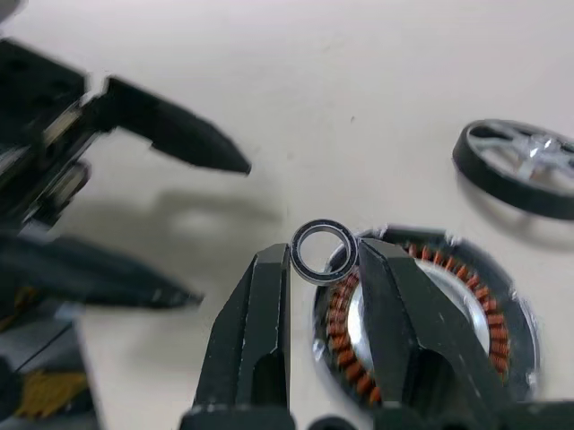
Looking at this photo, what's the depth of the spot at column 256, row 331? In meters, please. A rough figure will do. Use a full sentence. The estimated depth of the spot at column 256, row 331 from the camera is 0.07 meters.
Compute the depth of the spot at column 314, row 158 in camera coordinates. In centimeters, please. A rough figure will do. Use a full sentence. Measured from the camera, the spot at column 314, row 158 is 23 centimeters away.
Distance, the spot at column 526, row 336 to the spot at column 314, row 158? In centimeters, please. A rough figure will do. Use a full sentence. Measured in 3D, the distance from the spot at column 526, row 336 to the spot at column 314, row 158 is 15 centimeters.
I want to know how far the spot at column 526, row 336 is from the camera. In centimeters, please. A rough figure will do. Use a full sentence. The z-distance from the camera to the spot at column 526, row 336 is 15 centimeters.
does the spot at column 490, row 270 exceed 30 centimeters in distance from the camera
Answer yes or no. no
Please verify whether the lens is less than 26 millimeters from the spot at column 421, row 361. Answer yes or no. no
